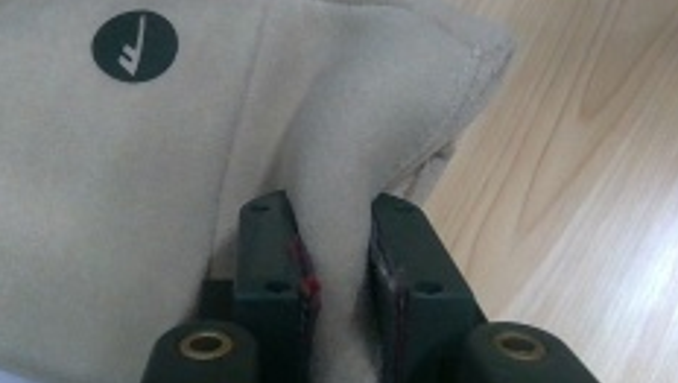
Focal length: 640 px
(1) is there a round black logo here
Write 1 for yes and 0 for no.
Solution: 1
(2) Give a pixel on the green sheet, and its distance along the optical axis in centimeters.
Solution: Green sheet not visible
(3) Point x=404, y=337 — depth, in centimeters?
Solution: 7.9
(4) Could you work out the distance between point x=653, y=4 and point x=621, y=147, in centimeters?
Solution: 5.9
